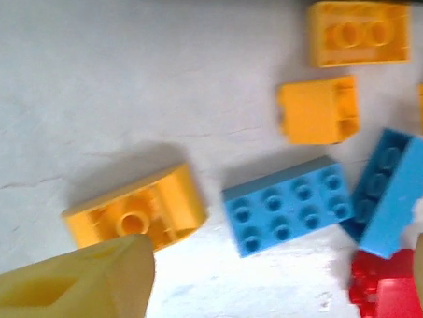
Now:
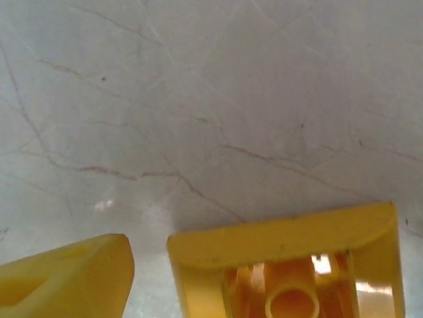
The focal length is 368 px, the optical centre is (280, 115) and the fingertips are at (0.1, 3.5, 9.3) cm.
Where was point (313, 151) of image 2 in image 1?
[137, 144]
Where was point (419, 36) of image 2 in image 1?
[176, 72]
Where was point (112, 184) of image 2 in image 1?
[23, 192]
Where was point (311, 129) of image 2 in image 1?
[133, 133]
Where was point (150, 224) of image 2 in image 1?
[52, 209]
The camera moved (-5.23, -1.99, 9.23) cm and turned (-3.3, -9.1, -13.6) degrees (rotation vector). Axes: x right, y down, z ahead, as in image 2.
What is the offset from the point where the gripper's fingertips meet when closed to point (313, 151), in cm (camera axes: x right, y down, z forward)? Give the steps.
In image 1: (137, 144)
Lens distortion: small
Without the rotation = (137, 144) rotated by (3.3, 9.1, 13.6) degrees = (200, 96)
Disparity in x = 200 - 313 = -113 px
Pixels from centre = 200 - 280 = -80 px
Depth = (focal length * move right - pixels from centre * move ahead) / disparity = (368 * (-5.23) - (-80) * 9.23) / (-113) = (-1924.64 - (-738.4)) / (-113) = -1186.24 / (-113) = 10.5 cm
Right of the camera = (x - centre x) * depth / focal length = (313 - 280) * 10.5 / 368 = 0.9 cm
Down from the camera = (y - centre y) * depth / focal length = (151 - 115) * 10.5 / 368 = 1.0 cm
From the fingertips = (right, down, depth) - fingertips = (0.9, 1.0, 10.5) - (0.1, 3.5, 9.3) = (0.8, -2.5, 1.2) cm
Between the fingers? no
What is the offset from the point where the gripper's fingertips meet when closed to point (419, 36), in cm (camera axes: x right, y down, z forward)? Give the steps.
In image 1: (176, 72)
Lens distortion: small
Without the rotation = (176, 72) rotated by (3.3, 9.1, 13.6) degrees = (251, 36)
Disparity in x = 251 - 419 = -168 px
Pixels from centre = 251 - 280 = -29 px
Depth = (focal length * move right - pixels from centre * move ahead) / disparity = (368 * (-5.23) - (-29) * 9.23) / (-168) = (-1924.64 - (-267.67)) / (-168) = -1656.97 / (-168) = 9.9 cm
Right of the camera = (x - centre x) * depth / focal length = (419 - 280) * 9.9 / 368 = 3.7 cm
Down from the camera = (y - centre y) * depth / focal length = (36 - 115) * 9.9 / 368 = -2.1 cm
From the fingertips = (right, down, depth) - fingertips = (3.7, -2.1, 9.9) - (0.1, 3.5, 9.3) = (3.6, -5.6, 0.6) cm
Between the fingers? no
